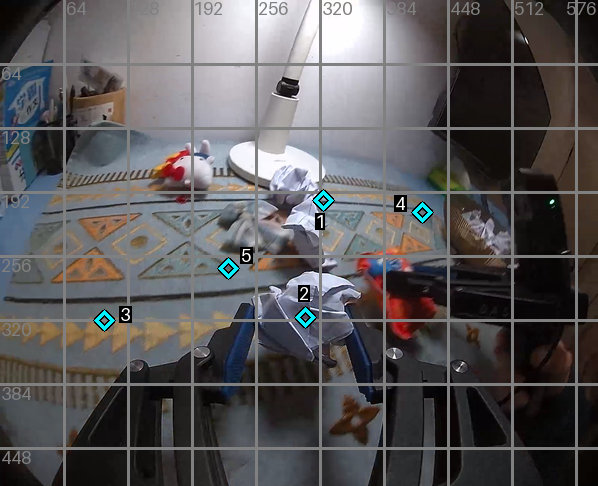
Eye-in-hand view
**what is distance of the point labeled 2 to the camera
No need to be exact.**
10 cm

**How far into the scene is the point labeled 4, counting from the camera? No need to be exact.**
42 cm

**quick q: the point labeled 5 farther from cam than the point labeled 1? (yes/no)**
No

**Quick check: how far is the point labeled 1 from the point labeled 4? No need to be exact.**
24 cm

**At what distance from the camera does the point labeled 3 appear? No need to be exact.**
12 cm

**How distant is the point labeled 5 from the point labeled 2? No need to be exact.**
11 cm

